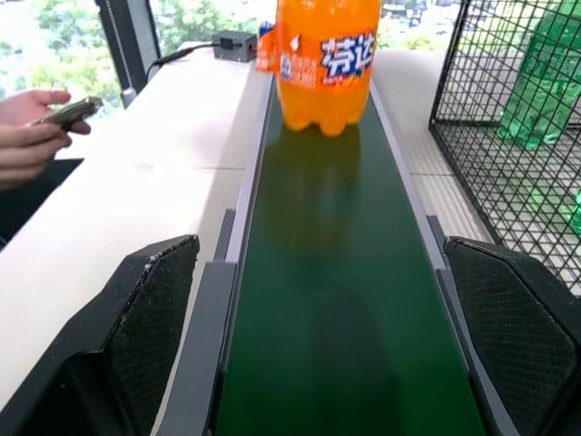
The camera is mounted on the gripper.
Locate a bottle and estimate the distance from the camera (meters).
(327, 64), 0.218 metres
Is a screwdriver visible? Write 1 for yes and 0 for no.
0
How far apart are the spot at pixel (354, 363) and the belt located at (346, 310) in real space, point to point? Answer in a sentence.
The straight-line distance between the spot at pixel (354, 363) and the belt located at (346, 310) is 0.022 metres.
Which is closer to the camera if you compare the spot at pixel (245, 312) and the spot at pixel (497, 222)? Answer in a sentence.
Comparing the spot at pixel (245, 312) and the spot at pixel (497, 222), the smaller distance from the camera belongs to the spot at pixel (245, 312).
